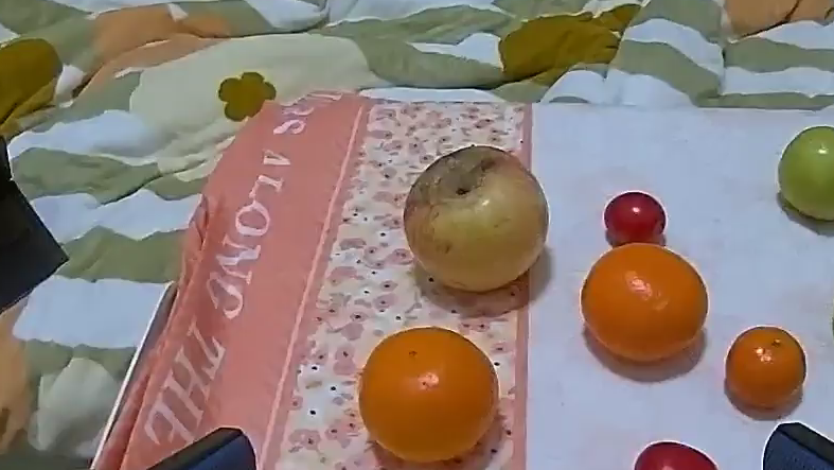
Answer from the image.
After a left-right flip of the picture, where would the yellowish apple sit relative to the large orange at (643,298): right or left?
right
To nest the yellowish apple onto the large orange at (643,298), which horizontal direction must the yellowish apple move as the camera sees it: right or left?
right
